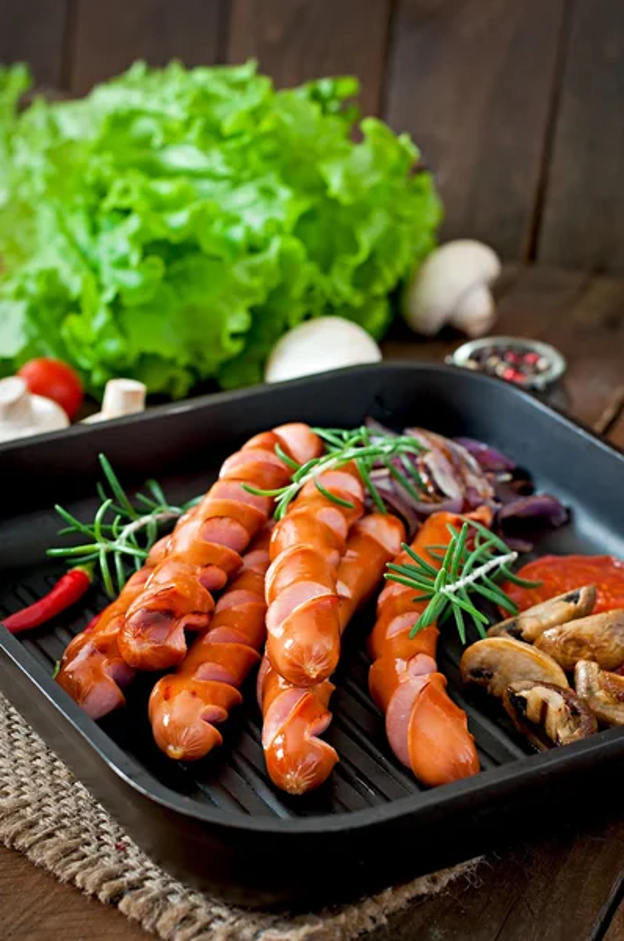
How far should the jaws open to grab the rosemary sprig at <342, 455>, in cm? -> I'd put it at 3.2 cm.
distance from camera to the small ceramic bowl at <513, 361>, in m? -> I'd say 0.987 m.
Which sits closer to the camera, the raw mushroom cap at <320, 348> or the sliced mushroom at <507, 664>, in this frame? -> I'd say the sliced mushroom.
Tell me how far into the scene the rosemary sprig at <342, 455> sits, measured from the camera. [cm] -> I'd estimate 77.3 cm.
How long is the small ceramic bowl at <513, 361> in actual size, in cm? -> My estimate is 6.0 cm.
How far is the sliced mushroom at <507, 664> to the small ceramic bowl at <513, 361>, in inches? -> About 12.1 in.
